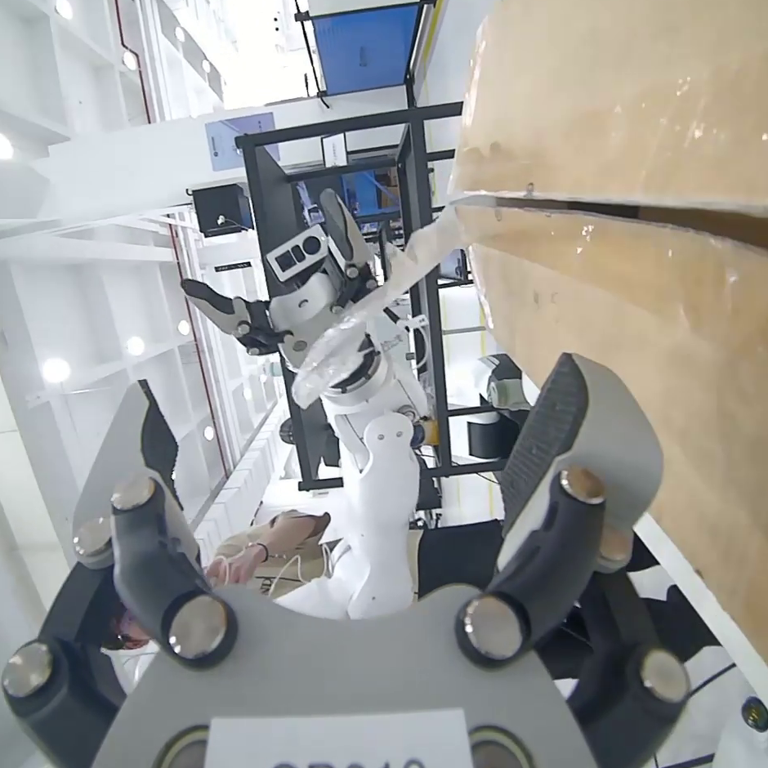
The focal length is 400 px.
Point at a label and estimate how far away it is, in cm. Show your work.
Position in the image: (426, 740)
Endpoints: (209, 740), (468, 740)
Span in the image = 468 − 209 = 259 px
Physical span ≈ 3.7 cm
Distance from the camera = focal length × physical span / span in the image = 400 × 3.7 / 259 = 5.7 cm
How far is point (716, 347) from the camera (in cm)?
11.6
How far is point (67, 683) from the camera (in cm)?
6.1
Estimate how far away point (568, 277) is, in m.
0.204
